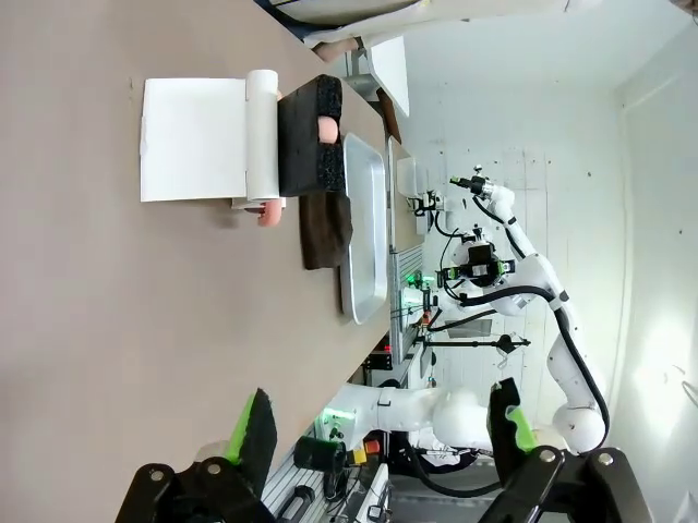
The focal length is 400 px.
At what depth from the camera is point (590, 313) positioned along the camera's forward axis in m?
3.42

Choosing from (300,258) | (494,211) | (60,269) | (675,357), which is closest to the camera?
(60,269)

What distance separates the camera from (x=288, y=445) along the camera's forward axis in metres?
0.52

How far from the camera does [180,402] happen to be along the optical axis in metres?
0.32

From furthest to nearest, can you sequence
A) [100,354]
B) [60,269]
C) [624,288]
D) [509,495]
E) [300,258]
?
[624,288] → [300,258] → [100,354] → [60,269] → [509,495]

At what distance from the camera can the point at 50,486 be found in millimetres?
178

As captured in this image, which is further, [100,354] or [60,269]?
[100,354]

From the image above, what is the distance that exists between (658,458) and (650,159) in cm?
247.2

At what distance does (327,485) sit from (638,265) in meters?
3.46

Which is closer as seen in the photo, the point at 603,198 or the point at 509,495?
the point at 509,495

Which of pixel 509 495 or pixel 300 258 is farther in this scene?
pixel 300 258

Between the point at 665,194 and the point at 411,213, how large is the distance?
2.13m

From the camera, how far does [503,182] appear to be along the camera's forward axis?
3641mm

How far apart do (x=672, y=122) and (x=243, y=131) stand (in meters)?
3.28

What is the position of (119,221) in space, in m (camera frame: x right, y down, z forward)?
(-0.170, -0.034, 0.259)

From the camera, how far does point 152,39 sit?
10.56 inches

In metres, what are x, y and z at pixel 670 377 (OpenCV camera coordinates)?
(2.462, 0.846, 2.233)

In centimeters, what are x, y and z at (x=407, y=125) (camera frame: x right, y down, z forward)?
(60.8, -147.3, 391.9)

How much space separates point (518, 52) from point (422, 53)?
2.960ft

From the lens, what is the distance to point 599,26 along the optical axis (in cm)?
216.3

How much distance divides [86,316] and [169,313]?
0.09 metres

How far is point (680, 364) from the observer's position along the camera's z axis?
6.903 feet

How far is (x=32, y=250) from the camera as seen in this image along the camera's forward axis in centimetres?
18.7
